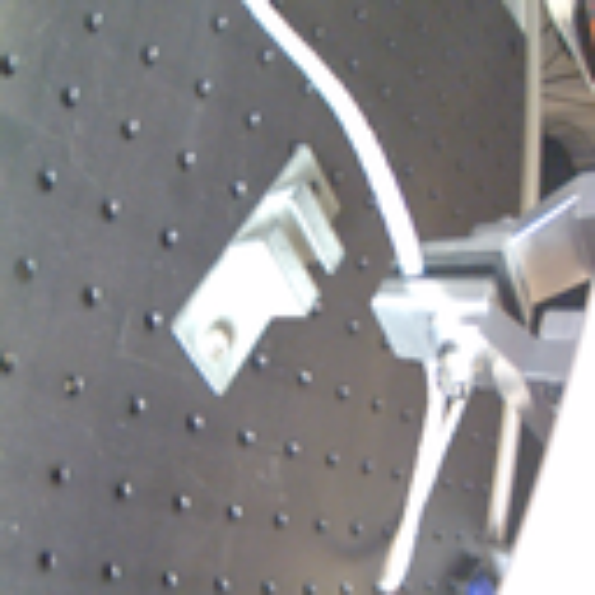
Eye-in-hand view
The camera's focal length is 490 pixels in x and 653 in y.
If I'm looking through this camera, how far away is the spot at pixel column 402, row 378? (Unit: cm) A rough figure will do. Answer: approximately 26 cm
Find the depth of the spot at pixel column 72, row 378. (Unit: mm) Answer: approximately 159 mm
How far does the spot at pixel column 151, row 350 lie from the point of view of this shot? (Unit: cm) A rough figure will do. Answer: approximately 18 cm
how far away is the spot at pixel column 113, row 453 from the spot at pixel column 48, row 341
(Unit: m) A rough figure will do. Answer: approximately 0.04 m
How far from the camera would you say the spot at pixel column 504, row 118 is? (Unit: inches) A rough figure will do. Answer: approximately 13 in
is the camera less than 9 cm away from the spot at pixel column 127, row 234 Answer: nope
